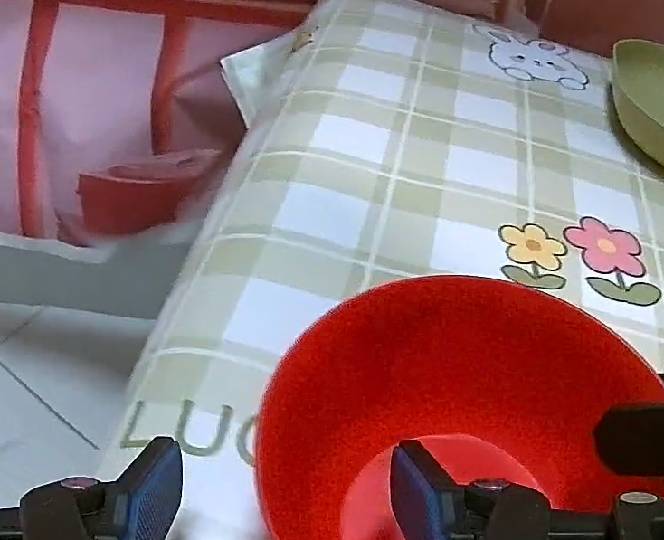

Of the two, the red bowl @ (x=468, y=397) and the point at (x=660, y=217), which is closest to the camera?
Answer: the red bowl @ (x=468, y=397)
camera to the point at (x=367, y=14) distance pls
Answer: 45.1 cm
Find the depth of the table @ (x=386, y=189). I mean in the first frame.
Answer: 31.0 cm
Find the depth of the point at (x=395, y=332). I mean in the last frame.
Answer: 18.8 cm
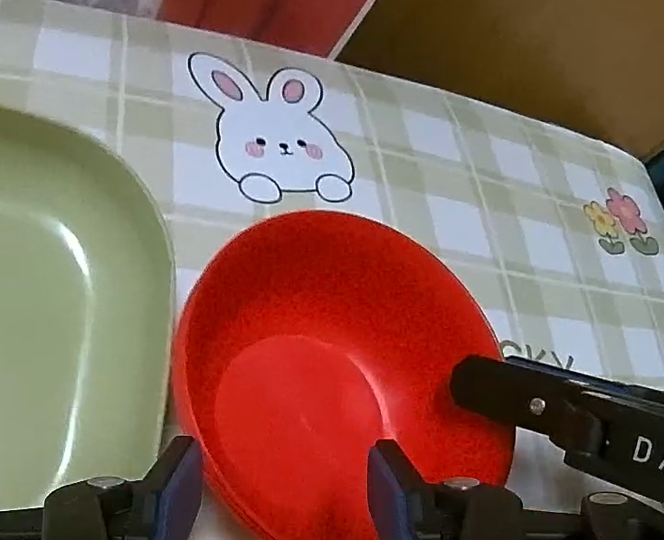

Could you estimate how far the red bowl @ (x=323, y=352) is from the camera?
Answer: 24.1 cm
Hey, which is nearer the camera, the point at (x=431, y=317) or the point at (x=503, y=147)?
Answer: the point at (x=431, y=317)
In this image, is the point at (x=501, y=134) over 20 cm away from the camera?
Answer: yes
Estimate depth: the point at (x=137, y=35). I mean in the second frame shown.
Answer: 31.0 cm
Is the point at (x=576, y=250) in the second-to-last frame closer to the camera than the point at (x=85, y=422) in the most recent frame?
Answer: no
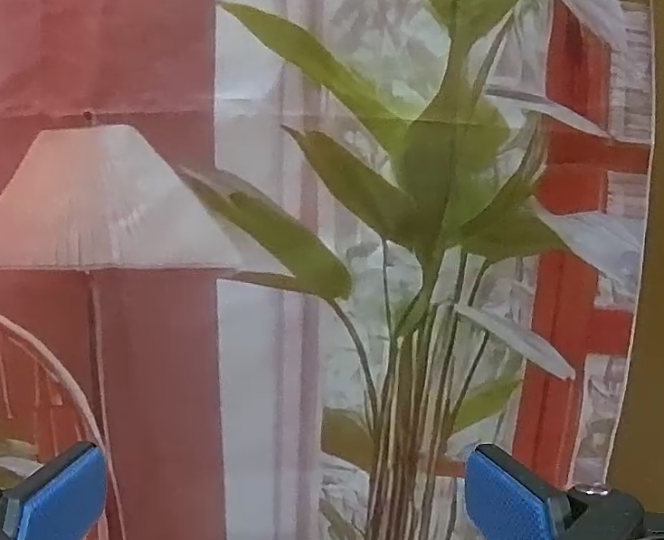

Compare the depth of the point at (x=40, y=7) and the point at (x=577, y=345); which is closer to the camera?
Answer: the point at (x=40, y=7)
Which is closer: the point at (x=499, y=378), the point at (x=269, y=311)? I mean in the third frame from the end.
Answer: the point at (x=499, y=378)
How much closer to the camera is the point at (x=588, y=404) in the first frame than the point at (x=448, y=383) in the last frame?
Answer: 42.2 cm
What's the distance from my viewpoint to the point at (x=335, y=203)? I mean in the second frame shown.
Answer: 30.9 cm
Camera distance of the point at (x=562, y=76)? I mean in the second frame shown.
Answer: 45.6 cm
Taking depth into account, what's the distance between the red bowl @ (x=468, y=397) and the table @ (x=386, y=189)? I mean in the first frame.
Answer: 13.8 cm
